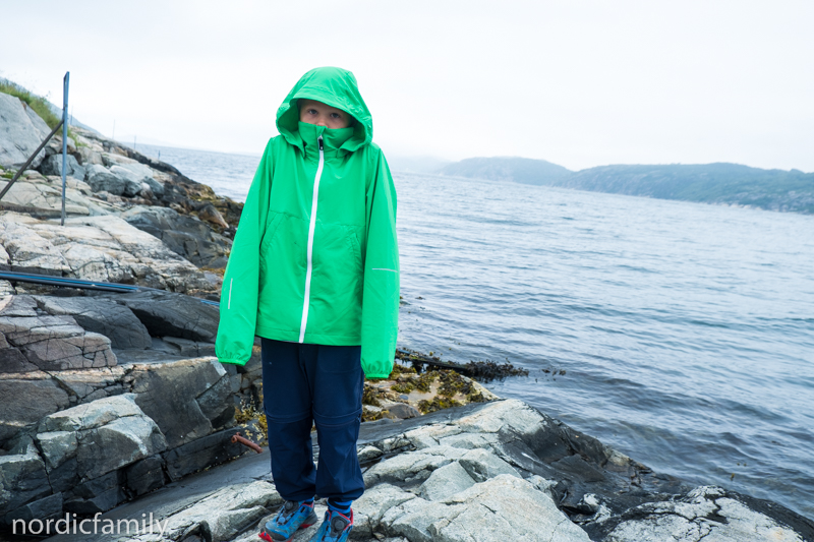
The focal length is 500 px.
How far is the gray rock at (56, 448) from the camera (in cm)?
356.1
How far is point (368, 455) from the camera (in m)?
4.289
